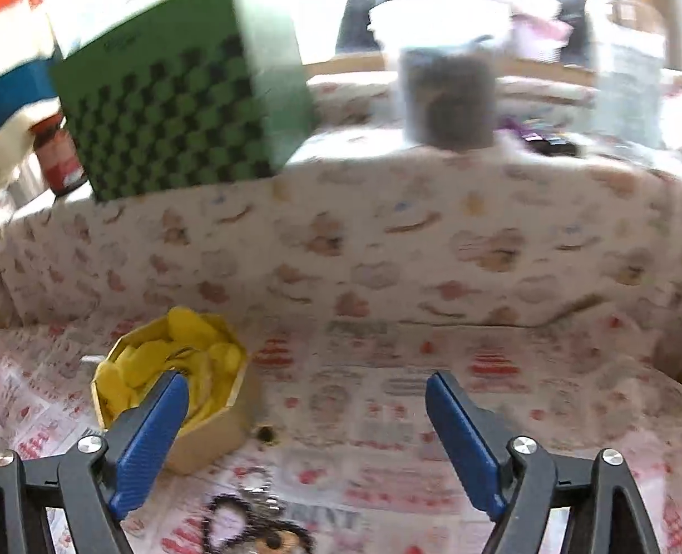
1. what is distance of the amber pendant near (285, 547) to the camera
14.5 centimetres
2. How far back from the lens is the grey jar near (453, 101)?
19.7 centimetres
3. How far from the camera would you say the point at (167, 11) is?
13.5 centimetres
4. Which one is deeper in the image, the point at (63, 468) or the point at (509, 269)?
the point at (509, 269)
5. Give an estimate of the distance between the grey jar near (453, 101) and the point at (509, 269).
12.9 centimetres
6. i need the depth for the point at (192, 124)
18.4 centimetres
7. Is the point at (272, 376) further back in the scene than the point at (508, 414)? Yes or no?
yes
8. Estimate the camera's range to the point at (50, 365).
26.6 centimetres
